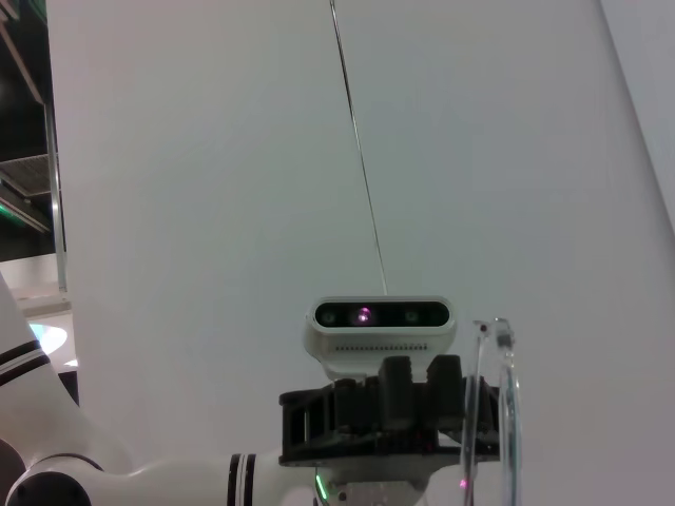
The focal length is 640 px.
The depth of point (29, 163) is 141 inches.
The depth of point (330, 16) is 32 inches.
The depth of point (611, 409) is 30 inches.
The depth of point (642, 254) is 30 inches.
The depth of point (515, 189) is 31 inches.
